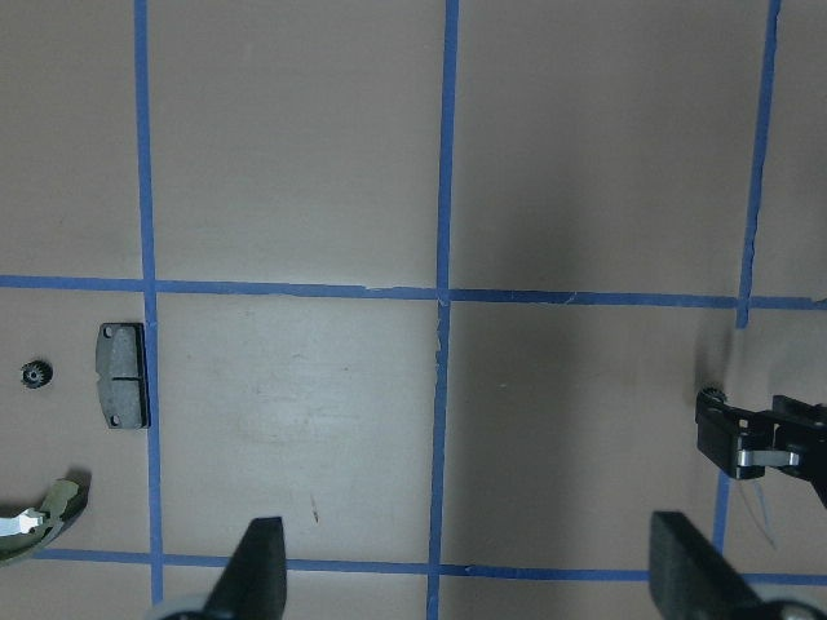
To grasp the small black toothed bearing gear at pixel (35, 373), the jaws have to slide left.
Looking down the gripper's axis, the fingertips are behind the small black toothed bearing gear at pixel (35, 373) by 30 centimetres.
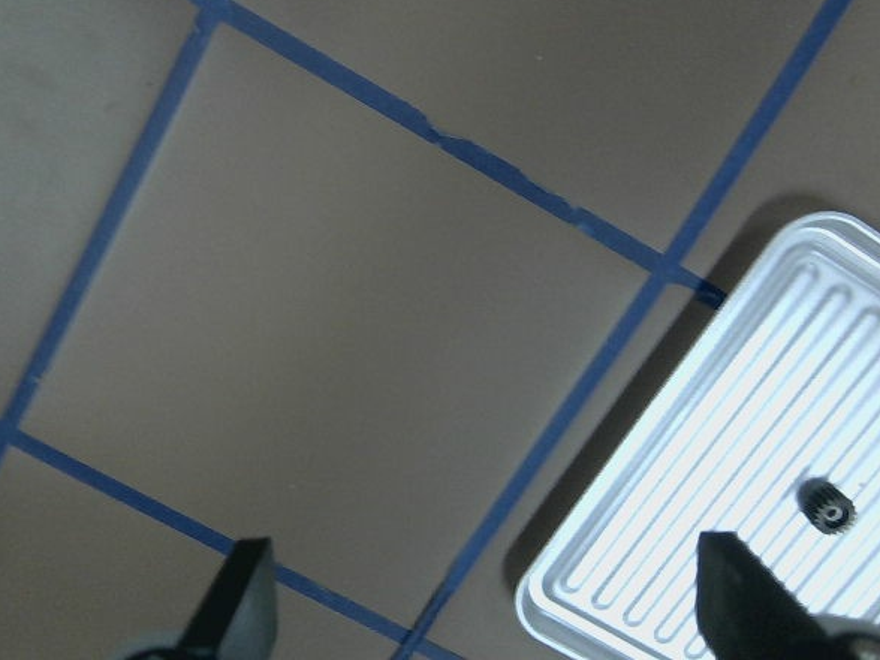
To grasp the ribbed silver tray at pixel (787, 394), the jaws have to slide right.
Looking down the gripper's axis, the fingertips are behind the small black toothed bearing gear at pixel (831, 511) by 19 centimetres.
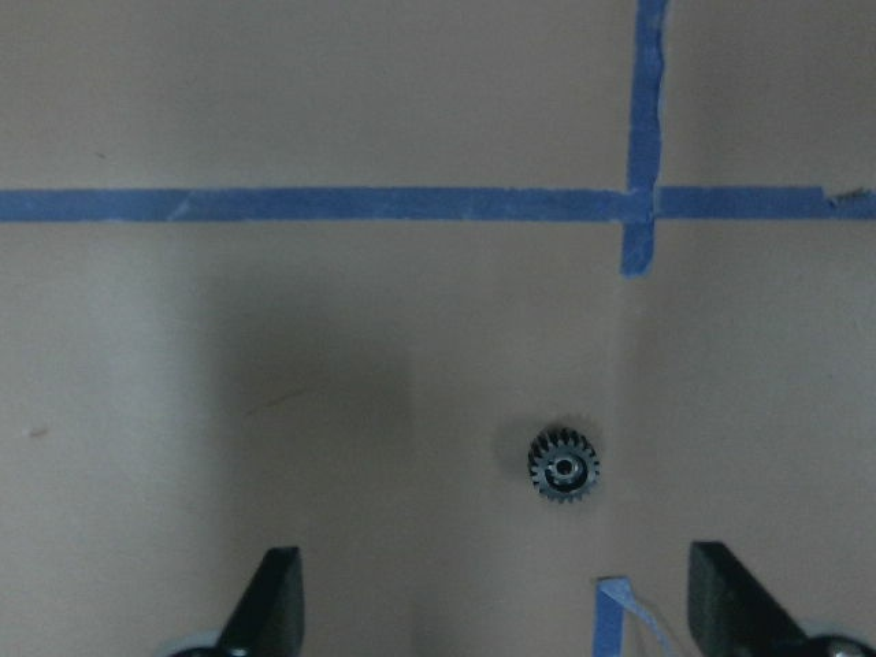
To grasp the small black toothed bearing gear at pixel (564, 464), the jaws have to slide right.
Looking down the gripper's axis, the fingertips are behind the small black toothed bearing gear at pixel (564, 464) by 4 centimetres.
